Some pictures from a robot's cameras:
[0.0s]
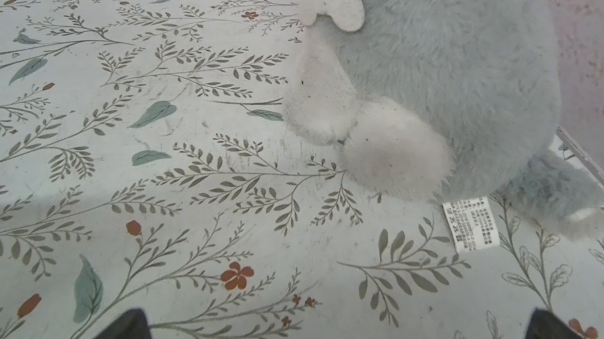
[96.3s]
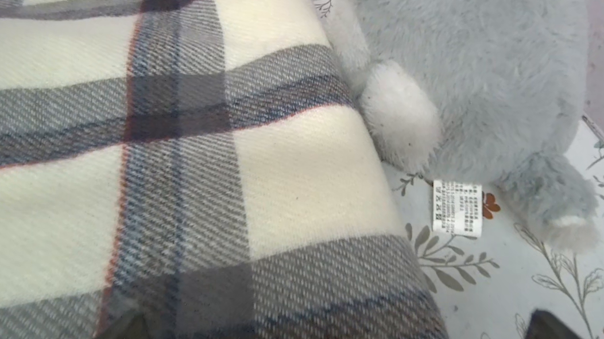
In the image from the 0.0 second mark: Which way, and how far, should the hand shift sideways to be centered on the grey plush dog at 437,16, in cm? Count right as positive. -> +4
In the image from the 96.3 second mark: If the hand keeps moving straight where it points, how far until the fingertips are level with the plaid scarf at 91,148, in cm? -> 10
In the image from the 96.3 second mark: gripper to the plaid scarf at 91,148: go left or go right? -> left
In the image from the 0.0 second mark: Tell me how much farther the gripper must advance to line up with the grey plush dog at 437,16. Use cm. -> 11
